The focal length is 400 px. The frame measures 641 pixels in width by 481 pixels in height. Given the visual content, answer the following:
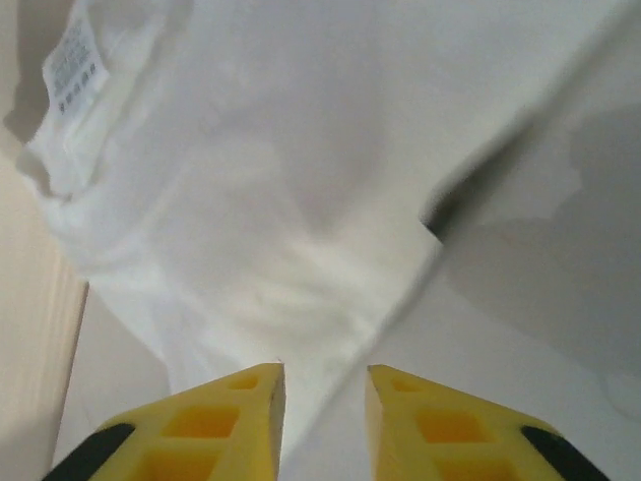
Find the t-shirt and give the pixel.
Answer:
(303, 200)

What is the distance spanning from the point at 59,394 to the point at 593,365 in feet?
1.258

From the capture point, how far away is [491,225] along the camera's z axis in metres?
0.117

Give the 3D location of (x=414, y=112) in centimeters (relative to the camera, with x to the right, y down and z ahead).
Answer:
(2.9, -4.0, 12.3)

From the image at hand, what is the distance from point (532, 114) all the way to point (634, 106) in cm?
2.1

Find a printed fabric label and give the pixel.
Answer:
[74, 68]

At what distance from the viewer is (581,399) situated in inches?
4.33

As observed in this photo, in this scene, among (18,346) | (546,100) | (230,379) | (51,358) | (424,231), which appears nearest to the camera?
(230,379)

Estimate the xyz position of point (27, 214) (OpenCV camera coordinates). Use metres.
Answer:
(-0.158, -0.014, 0.214)

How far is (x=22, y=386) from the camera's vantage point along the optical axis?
29.8cm

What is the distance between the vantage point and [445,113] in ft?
0.392

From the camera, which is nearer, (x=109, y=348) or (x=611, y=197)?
(x=611, y=197)

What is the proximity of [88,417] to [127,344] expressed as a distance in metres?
0.114

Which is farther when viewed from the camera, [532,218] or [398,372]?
[532,218]

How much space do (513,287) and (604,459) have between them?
0.052 meters

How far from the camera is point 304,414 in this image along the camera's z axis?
0.174 m

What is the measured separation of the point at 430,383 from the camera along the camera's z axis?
81mm

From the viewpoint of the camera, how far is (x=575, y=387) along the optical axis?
11.0 centimetres

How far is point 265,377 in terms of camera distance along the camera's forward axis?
8.2 cm
